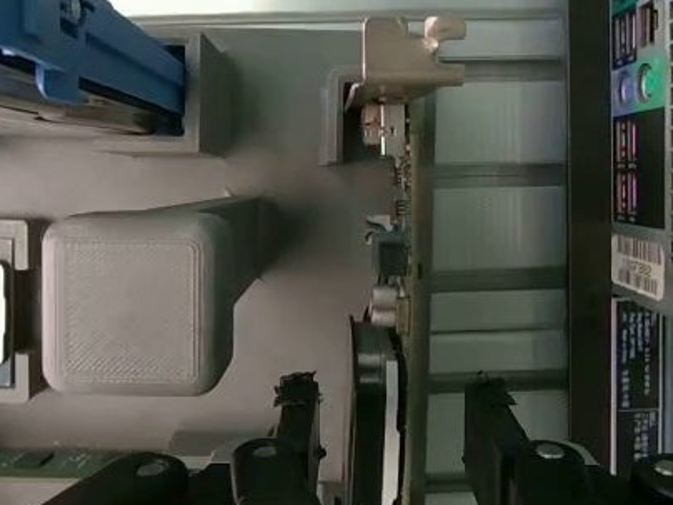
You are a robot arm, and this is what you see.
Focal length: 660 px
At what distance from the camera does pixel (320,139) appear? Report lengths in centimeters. 23.8
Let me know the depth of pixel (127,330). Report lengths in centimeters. 10.5
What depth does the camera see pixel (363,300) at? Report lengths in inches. 9.7
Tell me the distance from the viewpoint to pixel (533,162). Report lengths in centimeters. 24.4
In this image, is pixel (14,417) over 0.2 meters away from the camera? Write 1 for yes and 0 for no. 1
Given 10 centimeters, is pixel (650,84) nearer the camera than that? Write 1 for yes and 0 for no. 0
